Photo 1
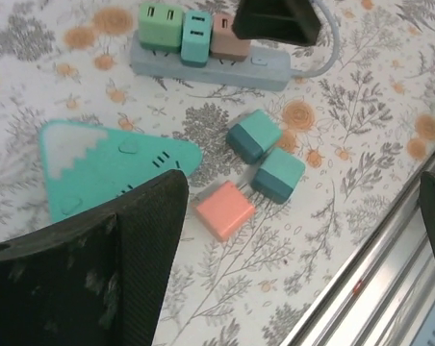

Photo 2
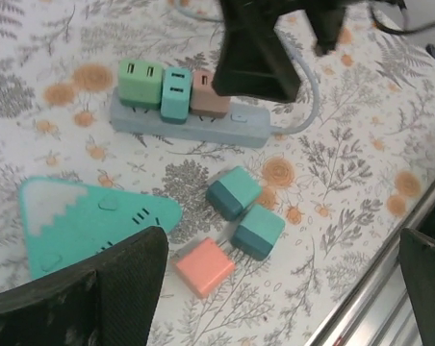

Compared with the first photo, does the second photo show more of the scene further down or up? up
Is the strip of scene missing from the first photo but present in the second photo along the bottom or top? top
